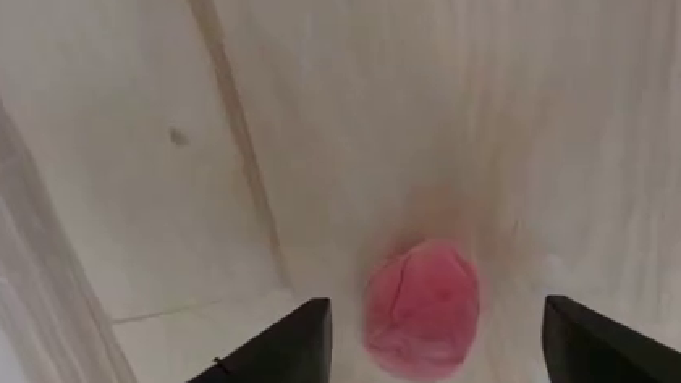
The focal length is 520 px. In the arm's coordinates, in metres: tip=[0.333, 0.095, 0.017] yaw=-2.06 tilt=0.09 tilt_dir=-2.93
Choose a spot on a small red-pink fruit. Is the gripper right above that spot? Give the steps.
Small red-pink fruit: at (422, 299)
Going straight down, the gripper lands at: (435, 317)
Error right in the picture ≈ -0.002 m
Error up in the picture ≈ 0.004 m
Picture right, in the arm's axes = (cos(yaw), sin(yaw)) = (cos(-2.06), sin(-2.06)) = (-0.470, -0.883)
Picture up, in the arm's axes = (-sin(yaw), cos(yaw)) = (0.883, -0.470)
Move = error right × picture right + error up × picture up = -0.002 × (-0.470, -0.883) + 0.004 × (0.883, -0.470) = (0.004, 0.000) m
Goal = tip + move = (0.333, 0.095) + (0.004, 0.000) = (0.337, 0.095) m
Length of the move = √(0.004² + 0.000²) = 0.004 m
Lined up (within 0.02 m)? 0.004 < 0.02, so yes
